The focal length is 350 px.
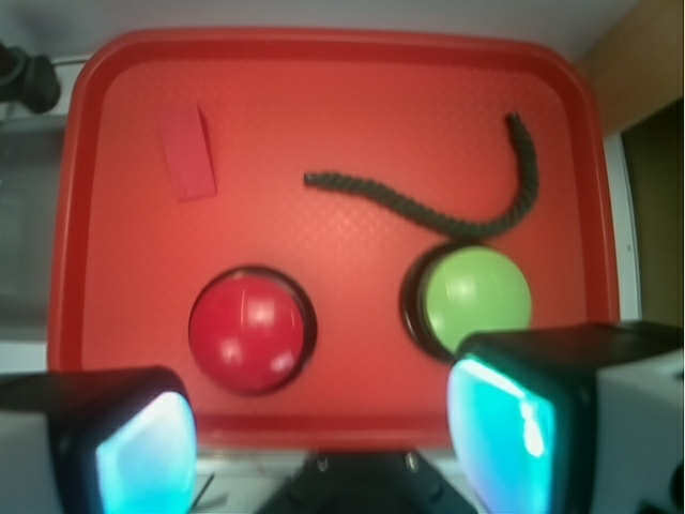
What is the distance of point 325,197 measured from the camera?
26.4 centimetres

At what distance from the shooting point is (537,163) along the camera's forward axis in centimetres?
27.7

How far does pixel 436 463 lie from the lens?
24.7 cm

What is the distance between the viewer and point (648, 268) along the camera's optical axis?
0.28m

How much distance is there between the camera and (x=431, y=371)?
255 millimetres

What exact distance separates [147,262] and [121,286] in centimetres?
2.5

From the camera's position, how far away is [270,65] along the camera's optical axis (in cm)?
27.4

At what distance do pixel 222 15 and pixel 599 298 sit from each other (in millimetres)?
368

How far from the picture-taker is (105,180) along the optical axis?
25.8 centimetres

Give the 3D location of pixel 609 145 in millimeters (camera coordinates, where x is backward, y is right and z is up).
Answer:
(-297, 256, 106)

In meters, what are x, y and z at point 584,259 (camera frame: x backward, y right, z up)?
(-0.271, 0.208, 0.002)

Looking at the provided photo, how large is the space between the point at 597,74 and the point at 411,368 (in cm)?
29.4

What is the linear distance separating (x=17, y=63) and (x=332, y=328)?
0.30 m

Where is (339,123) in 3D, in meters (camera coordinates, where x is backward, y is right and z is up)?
(-0.271, 0.011, 0.107)

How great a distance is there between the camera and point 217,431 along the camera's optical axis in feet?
0.79

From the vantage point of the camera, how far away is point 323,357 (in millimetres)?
253

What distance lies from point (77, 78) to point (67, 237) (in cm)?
12.5

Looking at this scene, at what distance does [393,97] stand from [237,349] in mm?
221

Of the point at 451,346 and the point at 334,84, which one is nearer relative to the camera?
the point at 451,346
